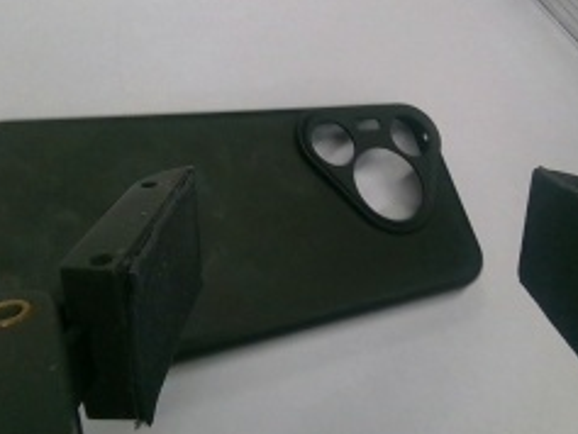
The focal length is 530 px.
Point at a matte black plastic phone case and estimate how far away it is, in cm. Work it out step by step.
Position in the image: (308, 264)
Endpoints: (217, 115), (227, 344)
Size in the image = √((227 − 217)² + (344 − 115)²) = 229 px
Physical size ≈ 7.5 cm
Depth = focal length × physical size / size in the image = 530 × 7.5 / 229 = 17.4 cm
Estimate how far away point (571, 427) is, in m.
0.195
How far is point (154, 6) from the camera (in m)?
0.200
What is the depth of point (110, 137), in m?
0.160
